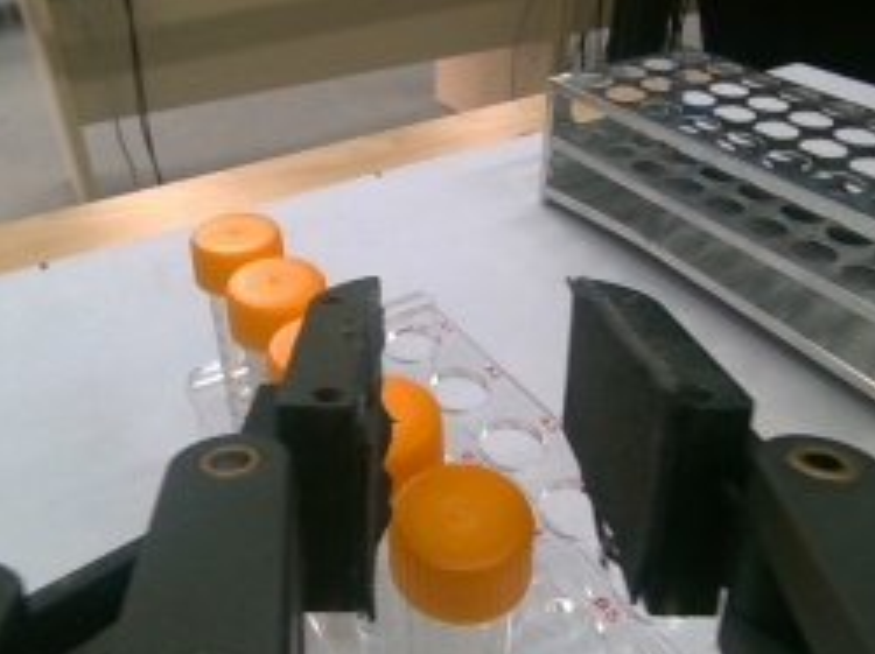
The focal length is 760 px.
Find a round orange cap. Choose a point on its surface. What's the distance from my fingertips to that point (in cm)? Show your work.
Where the fingertips would meet: at (466, 345), depth ~ 11.2 cm
Round orange cap: at (278, 285), depth ~ 15.3 cm
Forward = object depth - fingertip depth = 15.3 - 11.2 = 4.1 cm
Right of the fingertips ~ -3.4 cm
Down from the fingertips ~ -1.1 cm
Total distance = sqrt(forward**2 + right**2 + down**2) = sqrt(4.1**2 + (-3.4)**2 + (-1.1)**2) = 5.4 cm
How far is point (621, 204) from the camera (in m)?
0.389
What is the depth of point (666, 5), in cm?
146.8
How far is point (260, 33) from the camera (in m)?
1.516
